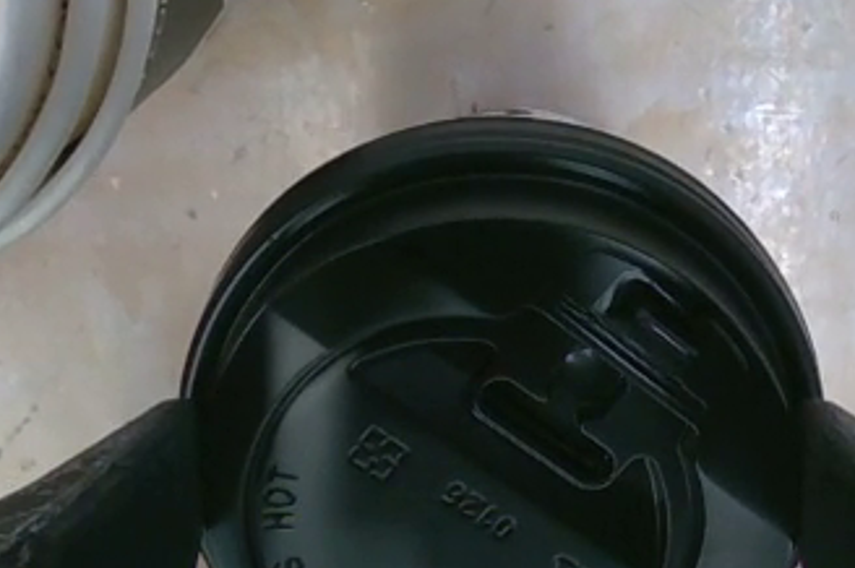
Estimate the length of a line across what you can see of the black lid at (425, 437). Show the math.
True span: about 7.6 cm
Opposite edges: (204, 463), (813, 394)
Span in the image = sqrt((813 - 204)^2 + (463 - 394)^2) = 613 px
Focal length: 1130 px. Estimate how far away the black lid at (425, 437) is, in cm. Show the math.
Distance = focal length * true span / span in the image = 1130 * 7.6 / 613 = 14.0 cm
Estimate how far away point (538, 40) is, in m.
0.249
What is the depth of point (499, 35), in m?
0.248
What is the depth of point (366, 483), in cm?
13.9
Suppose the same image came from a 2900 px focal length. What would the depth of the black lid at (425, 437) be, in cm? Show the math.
Distance = focal length * true span / span in the image = 2900 * 7.6 / 613 = 36.0 cm
